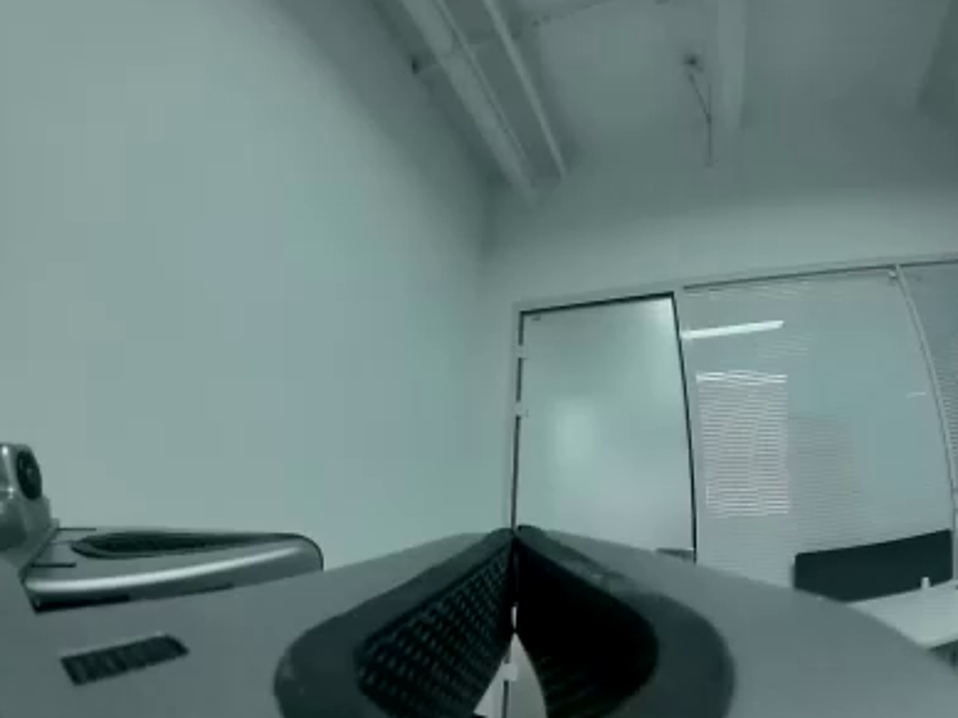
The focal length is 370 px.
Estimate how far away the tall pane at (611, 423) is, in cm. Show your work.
True span: about 90.0 cm
Edge pixels: (517, 423), (687, 423)
Apparent span = 687 - 517 = 170 px
Depth = focal length * true span / apparent span = 370 * 90.0 / 170 = 195.9 cm
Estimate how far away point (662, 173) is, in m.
2.28
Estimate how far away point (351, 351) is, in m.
1.37
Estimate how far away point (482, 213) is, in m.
2.62
